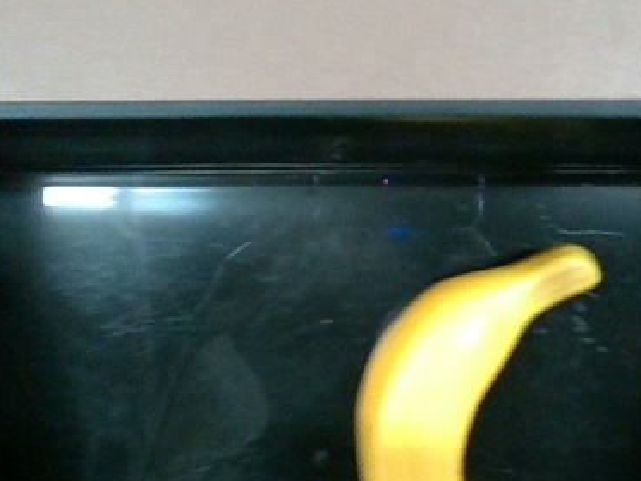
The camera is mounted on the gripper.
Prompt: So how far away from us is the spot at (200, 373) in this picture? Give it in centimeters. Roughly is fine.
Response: About 25 cm.

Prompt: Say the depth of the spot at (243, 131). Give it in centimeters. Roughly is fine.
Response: 17 cm.

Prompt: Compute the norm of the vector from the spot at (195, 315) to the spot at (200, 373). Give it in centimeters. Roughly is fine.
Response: approx 2 cm

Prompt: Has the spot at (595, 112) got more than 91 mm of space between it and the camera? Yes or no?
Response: yes

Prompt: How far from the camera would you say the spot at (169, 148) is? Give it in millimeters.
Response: Maybe 206 mm.

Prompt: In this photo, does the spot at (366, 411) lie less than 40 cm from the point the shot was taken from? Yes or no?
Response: yes

